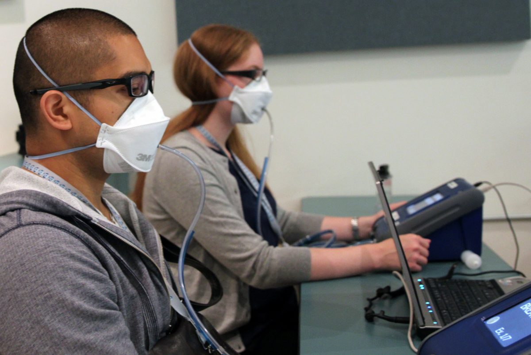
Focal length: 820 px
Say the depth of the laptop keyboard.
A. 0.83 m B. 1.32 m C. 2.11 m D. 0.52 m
B. 1.32 m
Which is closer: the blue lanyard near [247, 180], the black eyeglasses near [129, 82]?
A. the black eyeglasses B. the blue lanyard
A. the black eyeglasses
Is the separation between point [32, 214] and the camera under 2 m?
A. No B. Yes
B. Yes
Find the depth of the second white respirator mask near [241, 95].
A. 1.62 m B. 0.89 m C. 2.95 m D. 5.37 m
A. 1.62 m
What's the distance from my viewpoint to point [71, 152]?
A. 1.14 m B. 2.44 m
A. 1.14 m
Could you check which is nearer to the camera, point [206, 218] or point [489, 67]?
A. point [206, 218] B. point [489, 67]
A. point [206, 218]
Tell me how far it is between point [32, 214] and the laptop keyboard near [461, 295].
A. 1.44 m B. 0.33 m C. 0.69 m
C. 0.69 m
